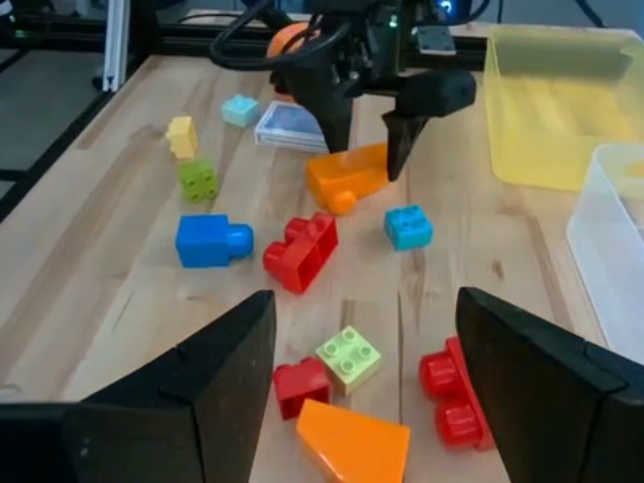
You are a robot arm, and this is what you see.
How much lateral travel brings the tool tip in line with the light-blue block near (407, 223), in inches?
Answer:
With respect to the gripper tips, the lateral displacement of the light-blue block near (407, 223) is 2.0 inches right.
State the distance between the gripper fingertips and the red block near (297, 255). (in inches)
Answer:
Straight-line range from the fingertips to the red block near (297, 255): 8.9 inches.
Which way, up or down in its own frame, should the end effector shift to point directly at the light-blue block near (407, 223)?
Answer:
For pointing at the light-blue block near (407, 223), the required vertical shift in the end effector's frame is down.
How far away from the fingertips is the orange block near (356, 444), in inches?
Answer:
The separation between the fingertips and the orange block near (356, 444) measures 6.2 inches.
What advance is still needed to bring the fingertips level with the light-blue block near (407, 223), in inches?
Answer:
Along the gripper's pointing direction, the light-blue block near (407, 223) lies ahead of the fingertips by 10.1 inches.
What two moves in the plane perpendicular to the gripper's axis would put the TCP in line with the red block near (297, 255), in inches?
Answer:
Aligning the claw with the red block near (297, 255) in gripper coordinates takes 1.5 inches left and 2.8 inches down.
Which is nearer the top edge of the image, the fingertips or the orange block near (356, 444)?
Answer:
The fingertips are nearer the top of the image than the orange block near (356, 444).
